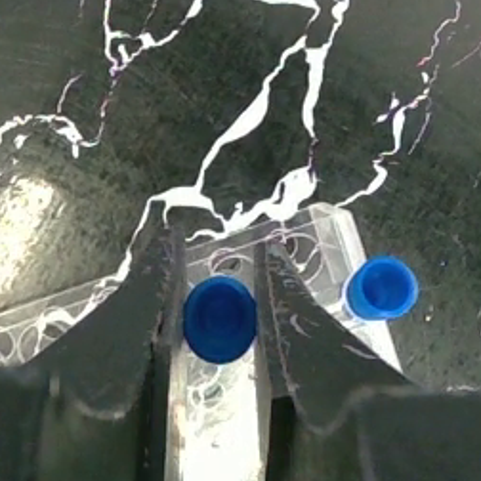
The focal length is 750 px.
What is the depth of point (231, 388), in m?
0.244
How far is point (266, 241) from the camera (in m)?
0.244
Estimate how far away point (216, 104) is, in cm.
24.4
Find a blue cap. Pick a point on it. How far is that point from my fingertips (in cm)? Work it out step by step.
Where the fingertips would meet: at (227, 256), depth ≈ 14.9 cm
Blue cap: at (220, 306), depth ≈ 13.3 cm
Forward = object depth - fingertip depth = 13.3 - 14.9 = -1.6 cm
Right of the fingertips ≈ -0.1 cm
Down from the fingertips ≈ 0.7 cm
Total distance = √(forward² + right² + down²) = √((-1.6)² + (-0.1)² + 0.7²) = 1.7 cm
